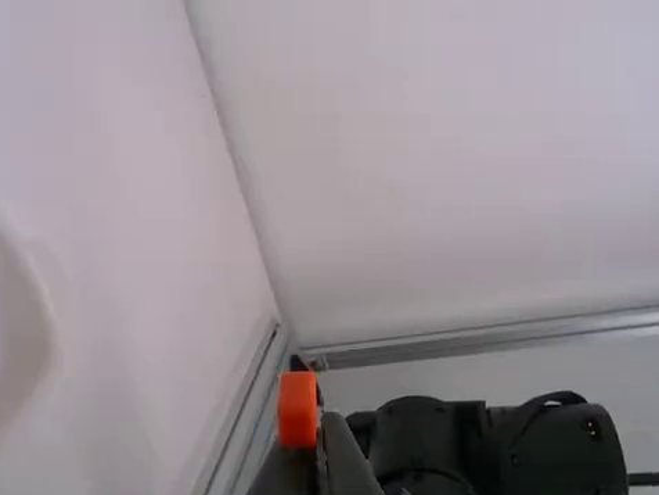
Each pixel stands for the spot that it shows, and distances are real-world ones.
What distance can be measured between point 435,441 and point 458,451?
15mm

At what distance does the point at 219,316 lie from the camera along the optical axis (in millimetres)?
761

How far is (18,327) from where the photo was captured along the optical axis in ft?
1.264

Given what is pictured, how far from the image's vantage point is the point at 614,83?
780mm

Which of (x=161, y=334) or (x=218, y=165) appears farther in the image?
(x=218, y=165)

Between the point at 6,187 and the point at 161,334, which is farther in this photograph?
the point at 161,334

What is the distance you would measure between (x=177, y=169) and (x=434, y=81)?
39.9 centimetres

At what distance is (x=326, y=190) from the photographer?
2.979 ft

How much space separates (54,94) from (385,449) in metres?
0.435

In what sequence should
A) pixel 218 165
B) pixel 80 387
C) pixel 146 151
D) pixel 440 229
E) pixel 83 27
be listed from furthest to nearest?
pixel 440 229, pixel 218 165, pixel 146 151, pixel 83 27, pixel 80 387

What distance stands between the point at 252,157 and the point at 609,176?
56.1 centimetres

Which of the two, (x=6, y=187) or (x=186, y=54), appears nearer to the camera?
(x=6, y=187)

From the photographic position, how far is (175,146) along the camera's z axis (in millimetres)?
711

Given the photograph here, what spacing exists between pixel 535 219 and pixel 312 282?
0.390m

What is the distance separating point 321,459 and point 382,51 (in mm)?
803

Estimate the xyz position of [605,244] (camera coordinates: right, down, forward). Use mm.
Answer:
(441, -4, 877)

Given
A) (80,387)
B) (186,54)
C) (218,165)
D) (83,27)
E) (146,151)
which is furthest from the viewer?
(218,165)

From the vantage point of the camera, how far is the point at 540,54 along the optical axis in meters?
0.778

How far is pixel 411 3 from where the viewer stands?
776mm

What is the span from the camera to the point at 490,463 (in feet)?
0.890

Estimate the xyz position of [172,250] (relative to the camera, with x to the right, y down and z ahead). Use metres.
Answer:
(-0.195, 0.003, 0.662)

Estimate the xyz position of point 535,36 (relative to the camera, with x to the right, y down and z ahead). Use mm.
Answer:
(290, -297, 770)

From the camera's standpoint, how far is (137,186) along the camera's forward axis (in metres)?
0.609
